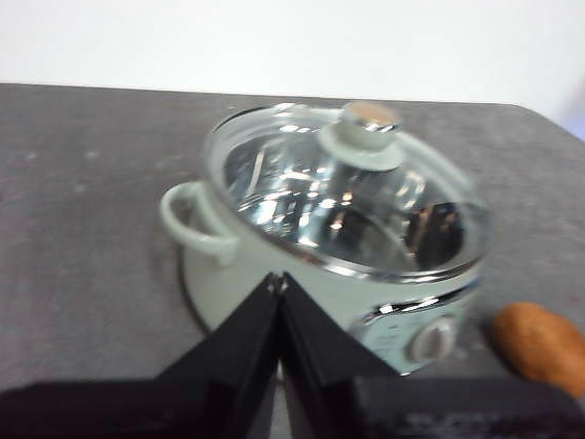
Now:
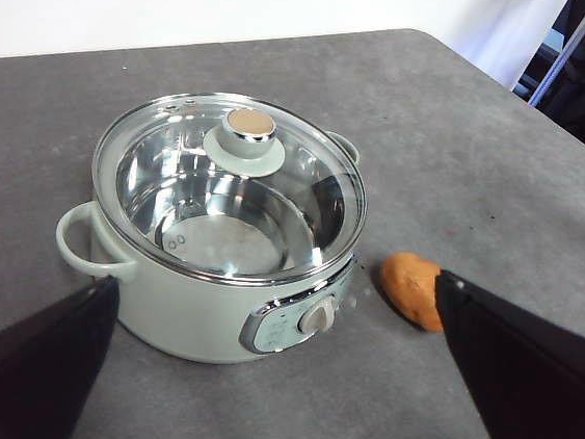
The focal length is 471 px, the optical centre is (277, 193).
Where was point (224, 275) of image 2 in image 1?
[332, 258]
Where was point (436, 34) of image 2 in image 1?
[543, 113]
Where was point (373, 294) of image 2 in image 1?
[485, 350]
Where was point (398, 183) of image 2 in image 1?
[509, 241]
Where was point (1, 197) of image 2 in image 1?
[103, 197]
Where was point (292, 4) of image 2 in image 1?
[394, 68]
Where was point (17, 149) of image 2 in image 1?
[124, 160]
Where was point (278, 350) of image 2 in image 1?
hidden
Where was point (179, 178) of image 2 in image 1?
[281, 194]
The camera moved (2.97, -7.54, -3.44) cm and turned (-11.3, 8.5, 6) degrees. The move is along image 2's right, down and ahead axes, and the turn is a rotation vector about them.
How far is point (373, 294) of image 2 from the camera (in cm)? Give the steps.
In image 1: (485, 350)
Lens distortion: small
Corrected for the turn = (485, 350) rotated by (11.3, -8.5, -6) degrees = (409, 230)
Disparity in y = 230 - 294 = -64 px
Pixels from centre = 230 - 193 = 37 px
Depth = (focal length · move down - pixels from centre · move ahead) / disparity = (471 · (-7.54) - 37 · (-3.44)) / (-64) = (-3551.34 - (-127.28)) / (-64) = -3424.06 / (-64) = 53.5 cm
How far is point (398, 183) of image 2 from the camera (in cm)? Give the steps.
In image 1: (509, 241)
Lens distortion: small
Corrected for the turn = (509, 241) rotated by (11.3, -8.5, -6) degrees = (427, 128)
Disparity in y = 128 - 183 = -55 px
Pixels from centre = 128 - 193 = -65 px
Depth = (focal length · move down - pixels from centre · move ahead) / disparity = (471 · (-7.54) - (-65) · (-3.44)) / (-55) = (-3551.34 - 223.6) / (-55) = -3774.94 / (-55) = 68.6 cm
